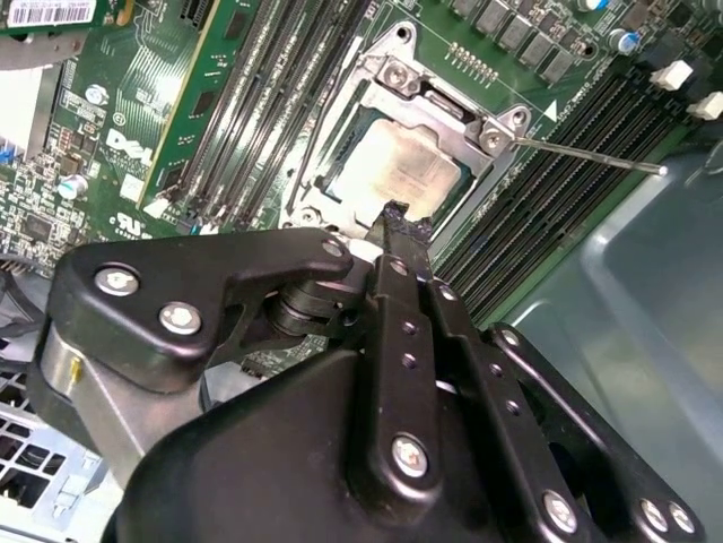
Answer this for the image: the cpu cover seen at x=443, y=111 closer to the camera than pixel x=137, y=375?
No
